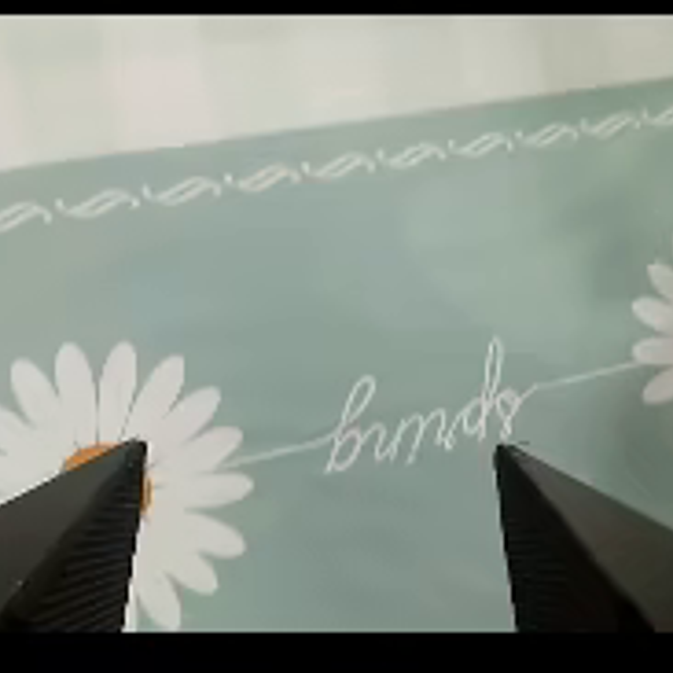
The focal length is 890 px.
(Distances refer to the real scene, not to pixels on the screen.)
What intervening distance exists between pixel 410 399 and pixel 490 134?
12.6 centimetres

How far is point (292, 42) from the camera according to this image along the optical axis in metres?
0.376

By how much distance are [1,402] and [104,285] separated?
0.060 metres

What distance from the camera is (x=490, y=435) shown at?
396mm

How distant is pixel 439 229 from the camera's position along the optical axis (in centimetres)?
39.3

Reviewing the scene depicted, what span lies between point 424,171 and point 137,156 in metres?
0.124

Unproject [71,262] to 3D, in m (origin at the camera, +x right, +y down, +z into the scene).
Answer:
(-0.105, -0.029, 0.348)

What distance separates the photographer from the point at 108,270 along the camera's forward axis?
1.156ft

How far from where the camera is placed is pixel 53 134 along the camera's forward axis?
34.8cm

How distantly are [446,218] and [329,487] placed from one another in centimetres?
12.9

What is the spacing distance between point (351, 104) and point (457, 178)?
0.058 metres

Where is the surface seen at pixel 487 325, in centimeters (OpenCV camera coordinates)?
(6.8, -0.5, 39.8)

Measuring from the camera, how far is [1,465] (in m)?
0.337

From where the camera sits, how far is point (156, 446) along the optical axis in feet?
1.162

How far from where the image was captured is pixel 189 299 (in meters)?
0.361

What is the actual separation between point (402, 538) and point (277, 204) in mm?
153

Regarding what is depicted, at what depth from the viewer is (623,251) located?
1.373 feet

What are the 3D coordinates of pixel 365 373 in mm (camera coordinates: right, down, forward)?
(13, 16, 381)
